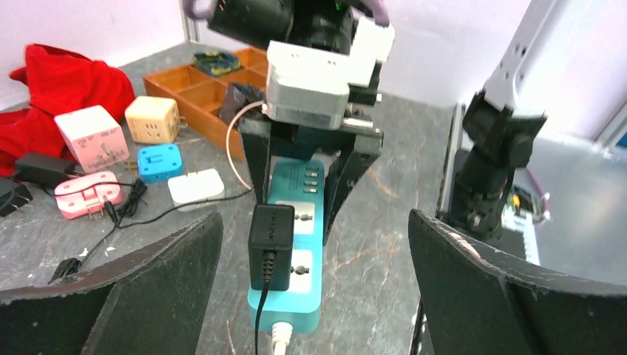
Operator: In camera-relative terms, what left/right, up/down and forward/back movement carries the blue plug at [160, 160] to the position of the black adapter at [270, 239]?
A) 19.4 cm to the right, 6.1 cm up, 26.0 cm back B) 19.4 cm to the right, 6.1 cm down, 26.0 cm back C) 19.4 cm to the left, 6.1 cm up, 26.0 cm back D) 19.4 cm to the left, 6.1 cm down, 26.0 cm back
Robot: B
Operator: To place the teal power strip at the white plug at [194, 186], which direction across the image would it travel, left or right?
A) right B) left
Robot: B
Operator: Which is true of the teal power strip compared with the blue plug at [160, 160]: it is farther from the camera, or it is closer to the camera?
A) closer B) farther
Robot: A
